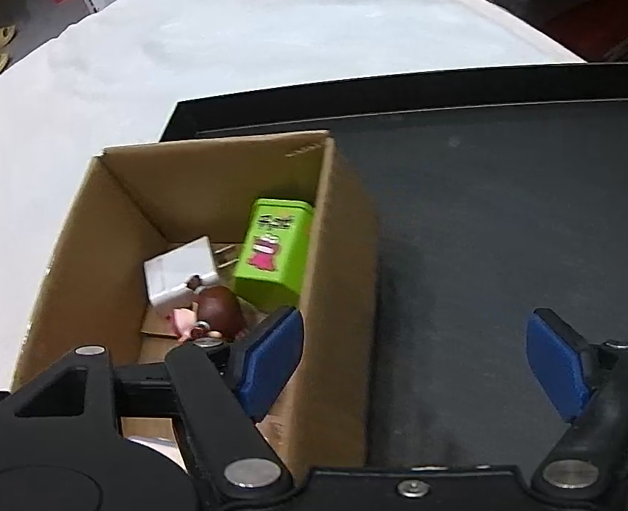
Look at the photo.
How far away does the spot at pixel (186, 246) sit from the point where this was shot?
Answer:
33.9 centimetres
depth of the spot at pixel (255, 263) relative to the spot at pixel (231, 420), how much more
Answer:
20.8 centimetres
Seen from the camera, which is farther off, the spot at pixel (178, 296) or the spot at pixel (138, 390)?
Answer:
the spot at pixel (178, 296)
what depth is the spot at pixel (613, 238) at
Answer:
28.4 centimetres
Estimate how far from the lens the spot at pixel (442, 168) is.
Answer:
34.8 centimetres
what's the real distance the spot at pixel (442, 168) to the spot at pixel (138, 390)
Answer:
29.1 centimetres
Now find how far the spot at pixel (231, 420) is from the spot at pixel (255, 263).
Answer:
21.0 centimetres
